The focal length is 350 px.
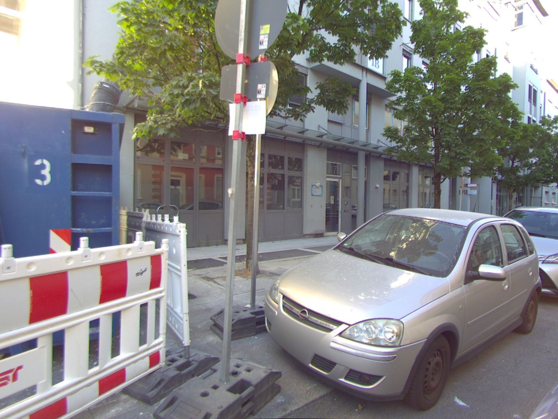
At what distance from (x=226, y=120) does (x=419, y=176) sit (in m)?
19.4

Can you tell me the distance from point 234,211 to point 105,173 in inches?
61.4

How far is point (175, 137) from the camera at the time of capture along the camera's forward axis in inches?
384

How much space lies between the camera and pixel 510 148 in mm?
16516

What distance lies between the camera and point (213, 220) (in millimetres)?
10610

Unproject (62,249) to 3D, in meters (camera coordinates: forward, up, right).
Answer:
(2.94, -0.32, -1.78)

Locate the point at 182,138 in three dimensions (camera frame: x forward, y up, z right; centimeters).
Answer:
(990, 195, -272)

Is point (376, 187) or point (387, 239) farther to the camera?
point (376, 187)

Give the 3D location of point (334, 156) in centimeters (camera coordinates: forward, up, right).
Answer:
(1408, 210, 228)

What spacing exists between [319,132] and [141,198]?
606cm

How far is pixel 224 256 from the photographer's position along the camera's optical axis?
8550mm

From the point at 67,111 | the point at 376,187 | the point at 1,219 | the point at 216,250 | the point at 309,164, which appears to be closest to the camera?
the point at 1,219

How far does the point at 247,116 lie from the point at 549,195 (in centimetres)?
4812

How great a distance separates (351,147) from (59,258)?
12606 mm

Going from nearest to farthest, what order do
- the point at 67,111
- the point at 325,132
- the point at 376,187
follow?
the point at 67,111
the point at 325,132
the point at 376,187

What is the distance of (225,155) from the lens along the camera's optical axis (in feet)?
35.4

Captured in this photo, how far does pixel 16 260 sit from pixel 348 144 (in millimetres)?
11194

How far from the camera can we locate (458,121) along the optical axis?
37.2ft

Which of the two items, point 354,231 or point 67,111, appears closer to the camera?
point 354,231

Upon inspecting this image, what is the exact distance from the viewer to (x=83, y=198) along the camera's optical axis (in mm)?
3154

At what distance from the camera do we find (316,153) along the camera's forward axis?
1324cm

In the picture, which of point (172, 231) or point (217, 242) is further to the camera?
point (217, 242)

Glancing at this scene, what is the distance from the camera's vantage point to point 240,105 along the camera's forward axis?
7.55ft
